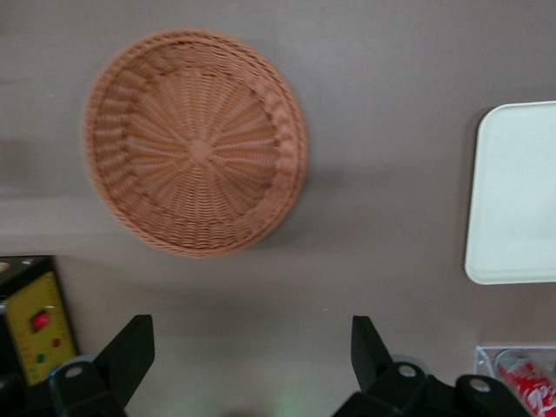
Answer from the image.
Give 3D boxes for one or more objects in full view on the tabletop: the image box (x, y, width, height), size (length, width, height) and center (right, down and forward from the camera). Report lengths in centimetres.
round wicker basket: [84, 29, 223, 228]; [28.3, 28.2, 5.1]; [-10.9, -8.1, 46.4] cm

